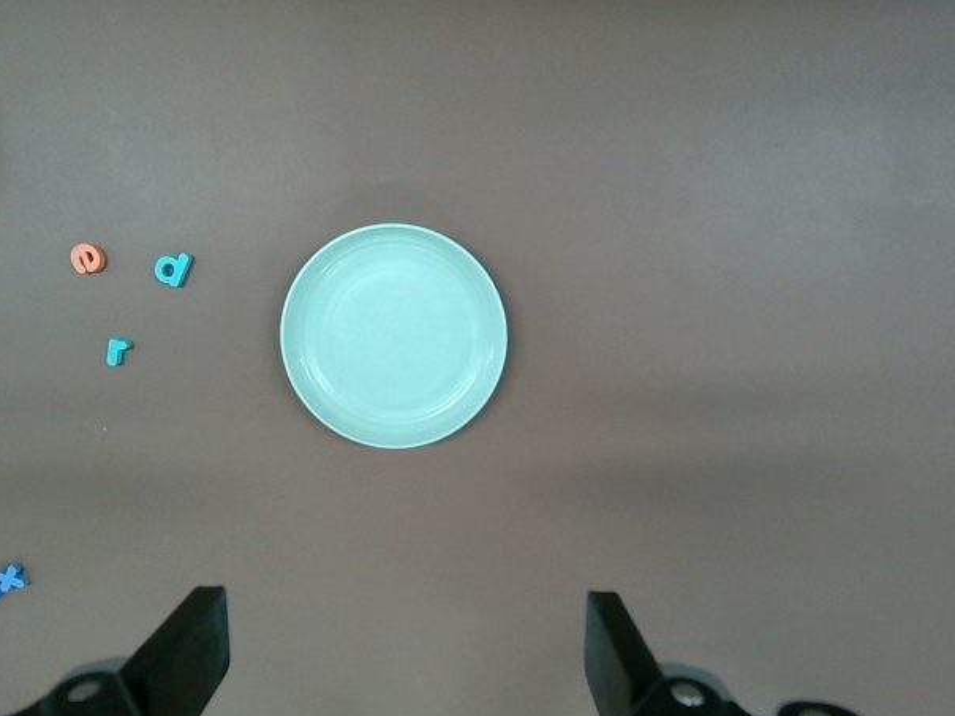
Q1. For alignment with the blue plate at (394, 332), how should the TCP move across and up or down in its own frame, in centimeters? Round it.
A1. Left 4 centimeters and up 6 centimeters

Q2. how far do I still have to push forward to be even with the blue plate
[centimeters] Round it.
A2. 40 centimeters

